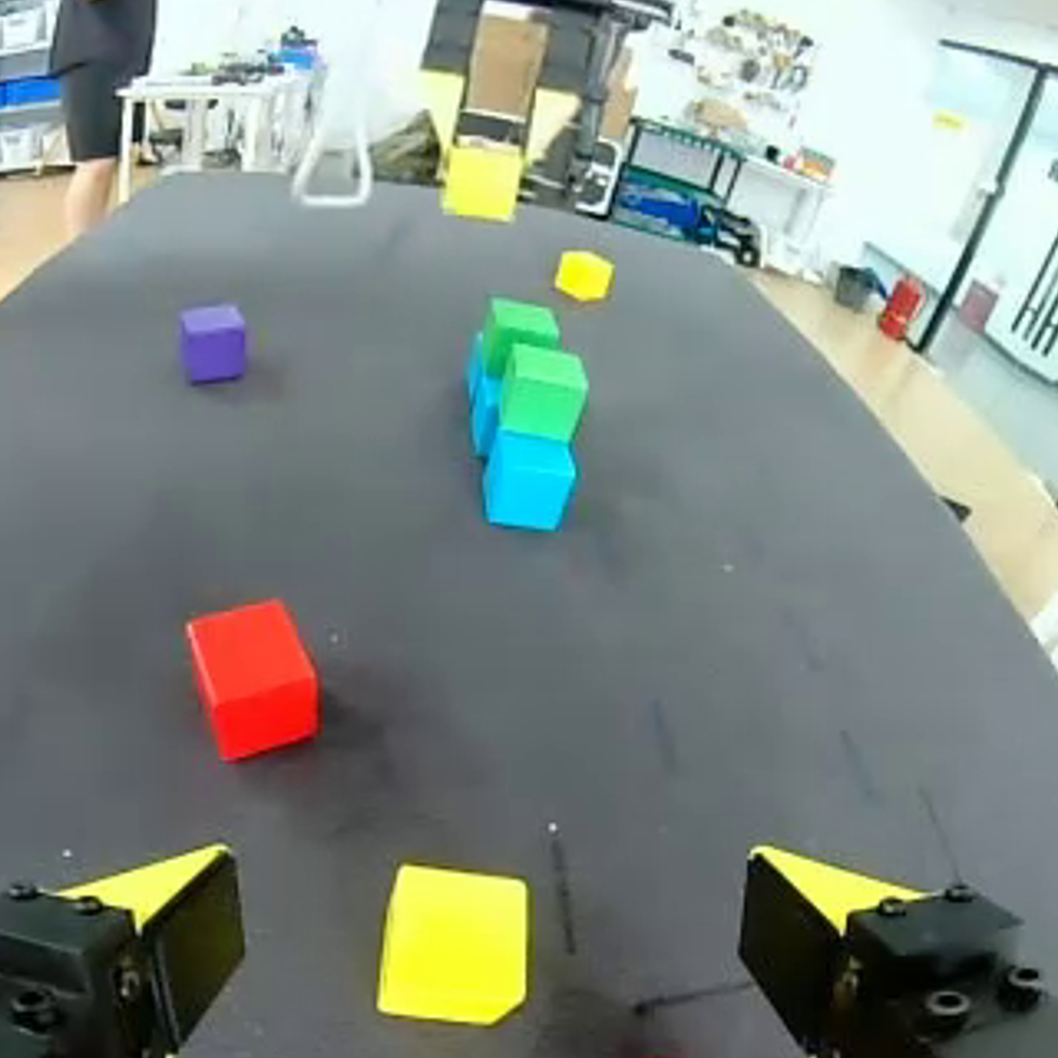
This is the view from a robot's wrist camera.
**If a horizontal line swept up the image from its bottom edge, which would it touch first, the yellow cube at 454,927 or the red cube at 256,679?**
the yellow cube

**If the purple cube at 213,332 were perfectly sharp in this shot, would any blur on the red cube at 256,679 come from it being behind the focus or in front of the focus?**
in front of the focus

**Scanning this photo from bottom to top, which do you reach first, the red cube at 256,679 or the purple cube at 213,332?**
the red cube

**If the goal is to get the red cube at 256,679 farther from the photo's vertical midline, should I tap its right or left side?**
right

**If the aim is to nudge the purple cube at 213,332 so it ends up nearer the blue cube at 530,481, should the gripper contact the purple cube at 213,332 on its left or right side from the camera's perspective?**
left

**Is the claim 'the purple cube at 213,332 is nearer the camera than the red cube at 256,679' false?**
yes

